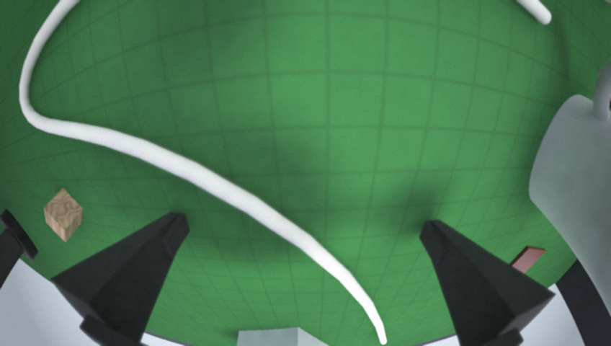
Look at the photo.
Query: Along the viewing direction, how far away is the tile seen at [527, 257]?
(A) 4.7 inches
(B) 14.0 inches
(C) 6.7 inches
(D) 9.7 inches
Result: A
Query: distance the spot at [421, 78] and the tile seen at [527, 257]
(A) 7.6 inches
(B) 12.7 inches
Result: A
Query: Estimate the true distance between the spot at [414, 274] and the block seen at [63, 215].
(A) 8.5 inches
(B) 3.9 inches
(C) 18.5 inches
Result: A
